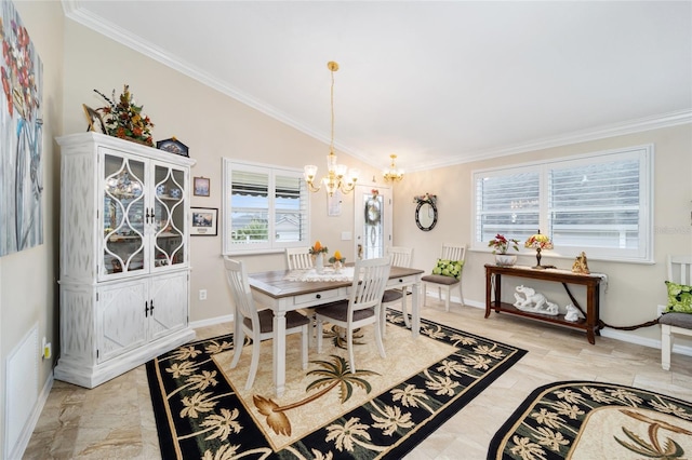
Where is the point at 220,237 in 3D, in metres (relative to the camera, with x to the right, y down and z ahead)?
(-1.66, 0.09, 3.85)

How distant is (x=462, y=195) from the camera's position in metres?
4.91

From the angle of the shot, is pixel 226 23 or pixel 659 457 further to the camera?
pixel 226 23

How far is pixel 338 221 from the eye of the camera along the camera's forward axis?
516 cm

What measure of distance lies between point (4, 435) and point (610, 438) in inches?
135

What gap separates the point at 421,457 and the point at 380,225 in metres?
4.44

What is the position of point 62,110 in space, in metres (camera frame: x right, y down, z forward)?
(-2.70, -1.14, 2.78)

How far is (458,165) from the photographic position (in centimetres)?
495

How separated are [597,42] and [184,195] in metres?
4.03

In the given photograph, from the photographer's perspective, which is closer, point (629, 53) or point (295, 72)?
point (629, 53)

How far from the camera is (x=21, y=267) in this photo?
5.90ft

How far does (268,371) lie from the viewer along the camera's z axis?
2.62 metres

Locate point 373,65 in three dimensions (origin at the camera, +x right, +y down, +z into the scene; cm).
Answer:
(28, -169, 299)

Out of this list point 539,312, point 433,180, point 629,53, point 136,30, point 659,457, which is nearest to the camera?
point 659,457

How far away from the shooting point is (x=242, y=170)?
159 inches

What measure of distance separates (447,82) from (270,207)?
2.79 metres

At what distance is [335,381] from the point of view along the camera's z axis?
2.48 metres

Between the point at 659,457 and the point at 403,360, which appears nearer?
the point at 659,457

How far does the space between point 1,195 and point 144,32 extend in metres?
2.60

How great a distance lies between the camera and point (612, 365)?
281cm

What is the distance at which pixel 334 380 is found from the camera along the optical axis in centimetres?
250

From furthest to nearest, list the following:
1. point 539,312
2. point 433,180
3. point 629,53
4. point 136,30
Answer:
point 433,180, point 539,312, point 136,30, point 629,53

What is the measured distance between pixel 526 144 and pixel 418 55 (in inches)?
92.4
